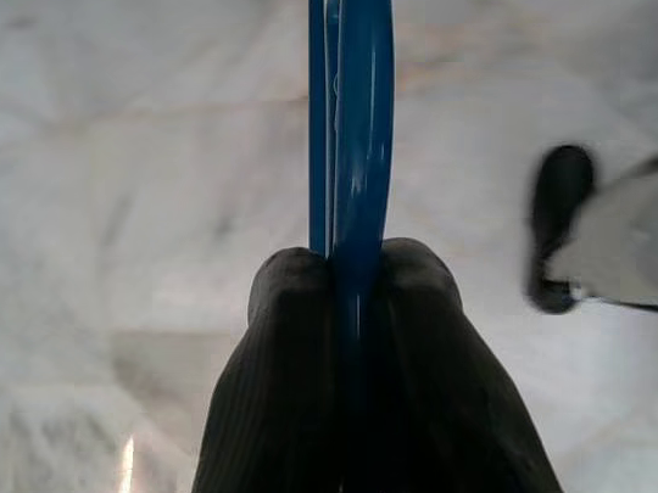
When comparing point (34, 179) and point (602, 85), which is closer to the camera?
point (602, 85)

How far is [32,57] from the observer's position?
79.4 cm

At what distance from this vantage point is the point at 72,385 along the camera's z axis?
2.572 ft

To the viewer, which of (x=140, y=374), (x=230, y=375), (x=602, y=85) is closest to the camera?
(x=230, y=375)

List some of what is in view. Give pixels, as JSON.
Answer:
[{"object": "blue hanger", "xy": [350, 90]}]

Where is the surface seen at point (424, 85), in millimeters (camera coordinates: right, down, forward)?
(110, -186, 572)

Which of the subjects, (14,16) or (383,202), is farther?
(14,16)

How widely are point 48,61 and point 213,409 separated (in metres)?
0.91

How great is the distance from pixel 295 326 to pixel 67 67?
2.900 ft

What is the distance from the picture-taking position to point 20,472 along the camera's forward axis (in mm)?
832

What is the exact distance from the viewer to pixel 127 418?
2.512 ft

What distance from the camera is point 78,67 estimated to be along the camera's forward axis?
77.8cm

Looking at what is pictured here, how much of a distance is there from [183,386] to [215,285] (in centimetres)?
16.9

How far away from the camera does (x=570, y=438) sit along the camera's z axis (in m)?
0.63

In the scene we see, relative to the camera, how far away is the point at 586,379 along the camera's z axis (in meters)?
0.60

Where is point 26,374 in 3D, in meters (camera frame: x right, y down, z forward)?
(-0.504, 0.213, 0.804)

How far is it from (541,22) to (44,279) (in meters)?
0.79

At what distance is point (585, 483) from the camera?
2.105ft
